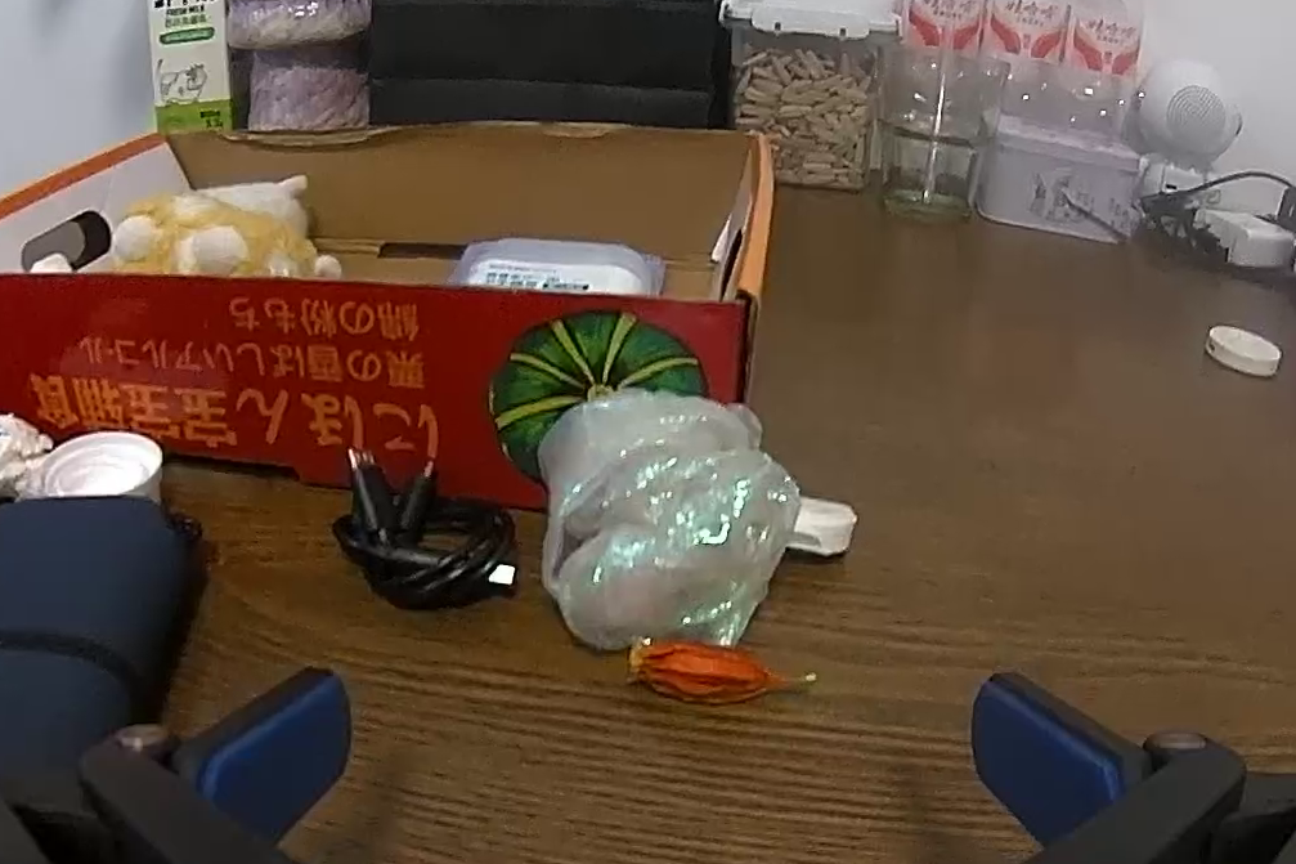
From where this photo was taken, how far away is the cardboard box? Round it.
26 cm.
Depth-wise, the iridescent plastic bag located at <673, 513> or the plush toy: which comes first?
The iridescent plastic bag.
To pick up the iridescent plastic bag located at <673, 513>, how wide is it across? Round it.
6 cm.
